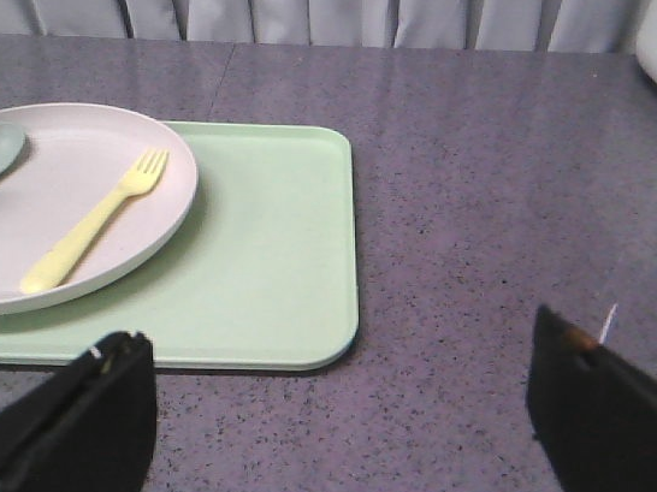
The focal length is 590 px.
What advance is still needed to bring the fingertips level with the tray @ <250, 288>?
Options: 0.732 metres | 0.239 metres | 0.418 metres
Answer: 0.239 metres
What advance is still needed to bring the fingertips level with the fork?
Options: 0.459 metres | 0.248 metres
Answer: 0.248 metres
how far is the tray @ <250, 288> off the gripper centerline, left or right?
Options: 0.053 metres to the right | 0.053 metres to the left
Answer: 0.053 metres to the left
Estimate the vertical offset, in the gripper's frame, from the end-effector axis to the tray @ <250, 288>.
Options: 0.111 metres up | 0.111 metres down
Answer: 0.111 metres down
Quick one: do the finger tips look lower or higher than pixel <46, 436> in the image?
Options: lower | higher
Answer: higher
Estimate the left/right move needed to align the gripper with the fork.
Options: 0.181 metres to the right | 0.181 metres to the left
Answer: 0.181 metres to the left
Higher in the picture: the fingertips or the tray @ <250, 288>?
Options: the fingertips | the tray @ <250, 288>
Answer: the tray @ <250, 288>
